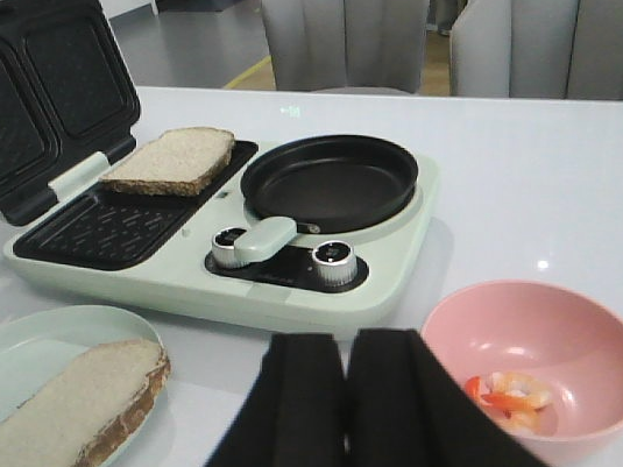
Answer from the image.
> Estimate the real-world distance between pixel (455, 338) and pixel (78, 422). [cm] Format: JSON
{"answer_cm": 24.8}
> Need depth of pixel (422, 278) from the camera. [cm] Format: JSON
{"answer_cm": 51.0}
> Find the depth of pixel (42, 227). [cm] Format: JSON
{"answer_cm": 54.2}
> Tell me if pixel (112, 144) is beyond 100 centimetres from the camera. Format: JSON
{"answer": false}
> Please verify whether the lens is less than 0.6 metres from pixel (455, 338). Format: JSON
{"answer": true}
